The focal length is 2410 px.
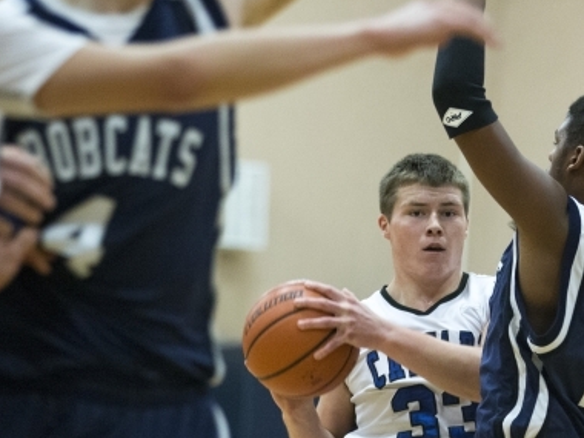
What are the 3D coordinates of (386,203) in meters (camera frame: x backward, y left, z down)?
(-9.51, -0.37, -0.06)

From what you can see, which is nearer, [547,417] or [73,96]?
[73,96]

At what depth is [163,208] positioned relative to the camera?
427cm

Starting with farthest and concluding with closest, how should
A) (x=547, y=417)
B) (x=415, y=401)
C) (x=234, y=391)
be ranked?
(x=234, y=391) > (x=415, y=401) > (x=547, y=417)

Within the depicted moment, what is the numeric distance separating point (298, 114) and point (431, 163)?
4165mm

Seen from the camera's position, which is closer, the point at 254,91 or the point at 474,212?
the point at 254,91

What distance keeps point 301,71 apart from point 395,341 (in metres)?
4.30

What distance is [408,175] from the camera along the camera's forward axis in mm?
9395

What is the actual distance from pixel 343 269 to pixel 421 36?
10309 millimetres

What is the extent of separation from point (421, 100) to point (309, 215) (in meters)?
1.74

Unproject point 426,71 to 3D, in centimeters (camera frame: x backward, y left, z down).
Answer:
(-1504, -84, -92)

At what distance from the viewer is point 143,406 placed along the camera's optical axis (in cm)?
429

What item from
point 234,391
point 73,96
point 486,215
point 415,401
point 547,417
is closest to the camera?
point 73,96

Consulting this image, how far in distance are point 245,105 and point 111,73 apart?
31.5 ft

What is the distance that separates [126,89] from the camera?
3.43 m

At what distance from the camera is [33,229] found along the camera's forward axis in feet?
13.6

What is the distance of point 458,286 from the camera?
928 cm

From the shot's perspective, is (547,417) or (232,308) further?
(232,308)

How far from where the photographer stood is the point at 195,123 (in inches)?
171

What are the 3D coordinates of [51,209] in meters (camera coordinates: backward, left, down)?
(-4.23, 0.42, -0.02)

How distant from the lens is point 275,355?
7.55 m

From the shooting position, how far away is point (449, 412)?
863 cm

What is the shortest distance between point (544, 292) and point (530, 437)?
41 centimetres
